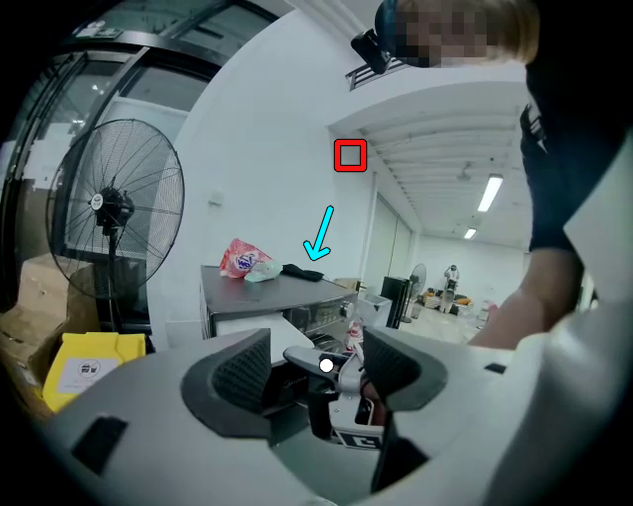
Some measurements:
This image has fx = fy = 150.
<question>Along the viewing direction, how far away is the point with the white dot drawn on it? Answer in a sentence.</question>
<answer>The depth at the point with the white dot drawn on it is 0.18 m.</answer>
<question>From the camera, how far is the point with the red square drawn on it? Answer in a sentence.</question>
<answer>The photo places the point with the red square drawn on it at a depth of 1.77 m.</answer>
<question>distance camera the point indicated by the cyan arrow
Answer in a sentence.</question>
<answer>The depth of the point indicated by the cyan arrow is 1.55 m.</answer>
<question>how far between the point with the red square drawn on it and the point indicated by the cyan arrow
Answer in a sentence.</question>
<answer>The direct distance between the point with the red square drawn on it and the point indicated by the cyan arrow works out to 1.45 m.</answer>
